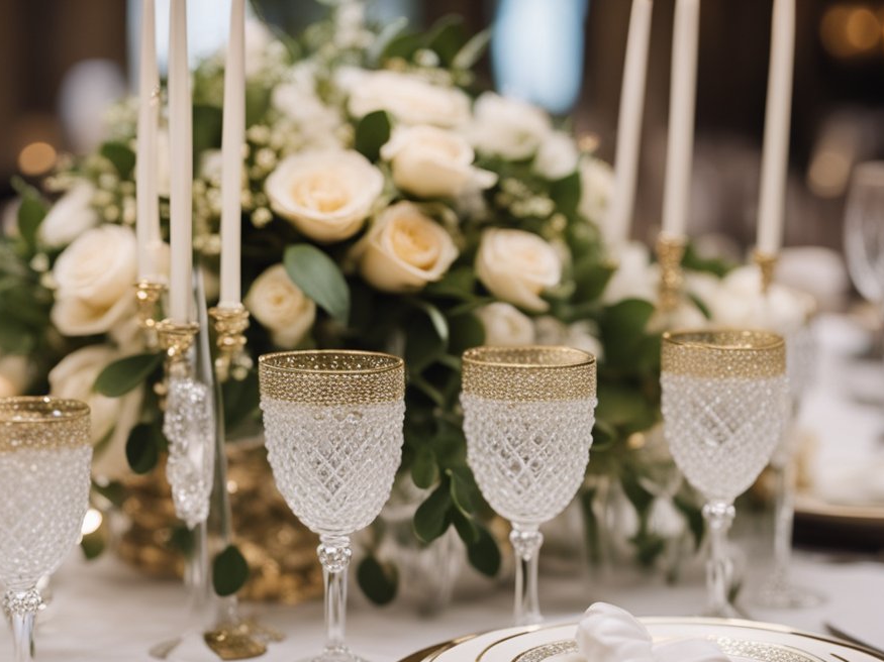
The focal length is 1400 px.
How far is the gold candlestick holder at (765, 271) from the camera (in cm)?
158.6
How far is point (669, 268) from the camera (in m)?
1.603
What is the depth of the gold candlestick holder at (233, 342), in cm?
130.4
